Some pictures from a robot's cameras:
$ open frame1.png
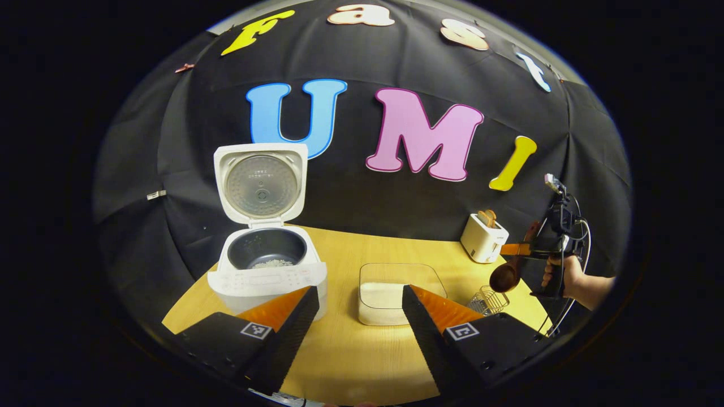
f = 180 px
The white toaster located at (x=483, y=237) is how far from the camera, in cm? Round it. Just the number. 59
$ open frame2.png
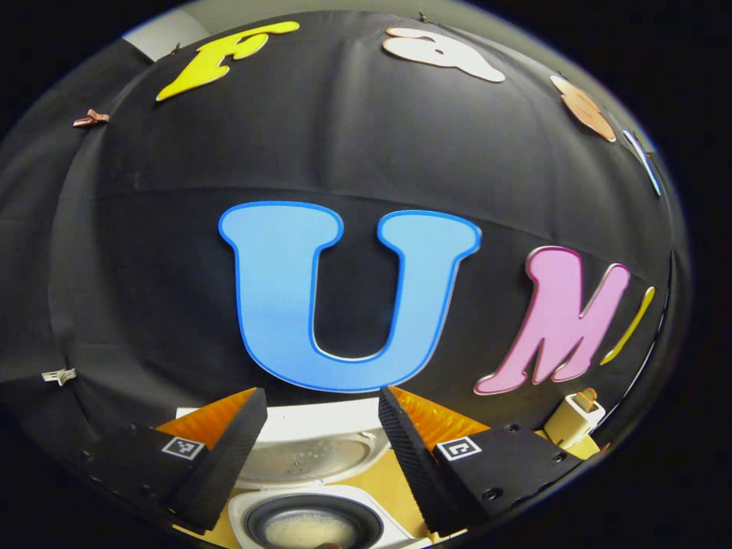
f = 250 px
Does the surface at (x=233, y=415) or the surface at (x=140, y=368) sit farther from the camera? surface at (x=140, y=368)
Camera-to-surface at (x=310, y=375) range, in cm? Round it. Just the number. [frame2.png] 33
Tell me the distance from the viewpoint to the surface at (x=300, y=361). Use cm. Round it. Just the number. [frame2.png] 33
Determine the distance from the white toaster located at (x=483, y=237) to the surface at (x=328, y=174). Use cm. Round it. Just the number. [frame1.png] 65
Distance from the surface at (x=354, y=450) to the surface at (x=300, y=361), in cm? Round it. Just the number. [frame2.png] 17
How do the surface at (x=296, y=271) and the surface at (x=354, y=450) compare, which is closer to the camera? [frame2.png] surface at (x=354, y=450)
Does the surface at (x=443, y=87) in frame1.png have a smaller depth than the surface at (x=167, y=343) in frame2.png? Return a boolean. false
